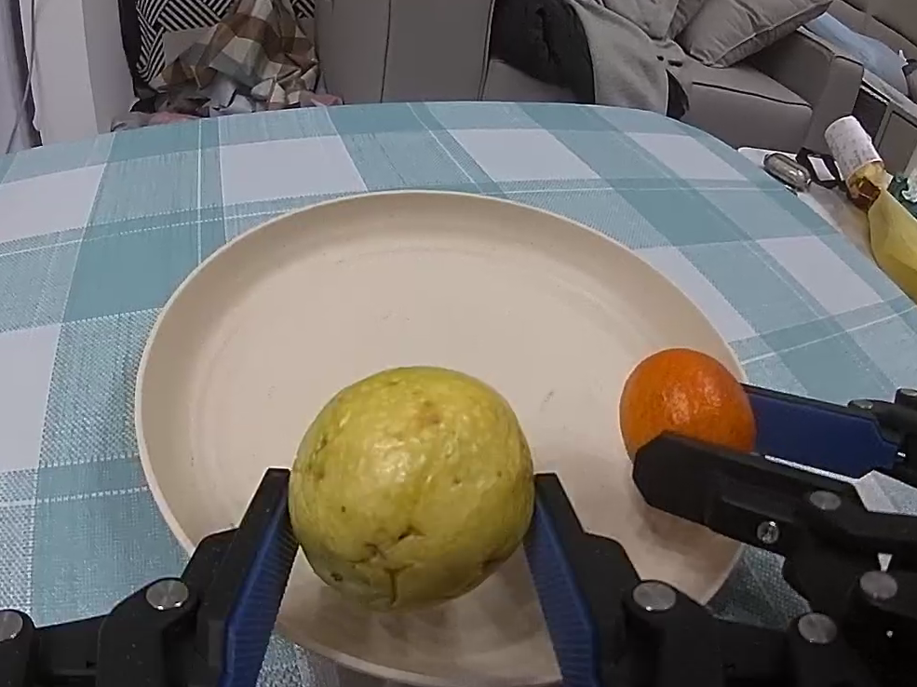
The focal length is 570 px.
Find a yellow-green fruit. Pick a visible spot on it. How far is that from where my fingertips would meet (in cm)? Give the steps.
Where the fingertips would meet: pixel (408, 484), depth ≈ 13.1 cm
Yellow-green fruit: pixel (412, 488), depth ≈ 9.0 cm
Forward = object depth − fingertip depth = 9.0 − 13.1 = -4.1 cm
Right of the fingertips ≈ 0.1 cm
Down from the fingertips ≈ -1.0 cm
Total distance = √(forward² + right² + down²) = √((-4.1)² + 0.1² + (-1.0)²) = 4.2 cm
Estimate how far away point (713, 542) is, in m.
0.136
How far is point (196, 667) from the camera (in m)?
0.066
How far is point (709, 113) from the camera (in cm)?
104.3
